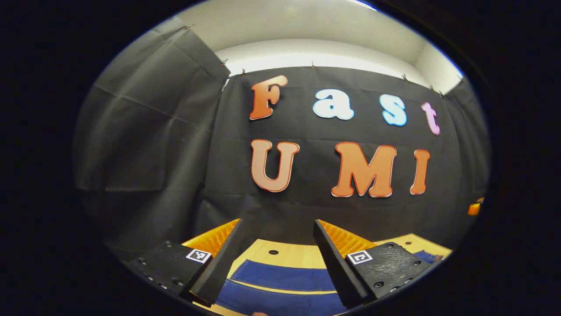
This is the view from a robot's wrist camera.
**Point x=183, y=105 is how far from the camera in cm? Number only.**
58.5

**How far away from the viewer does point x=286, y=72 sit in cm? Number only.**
87.9

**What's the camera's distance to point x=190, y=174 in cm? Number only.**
68.1

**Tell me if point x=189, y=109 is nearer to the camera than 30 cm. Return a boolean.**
False

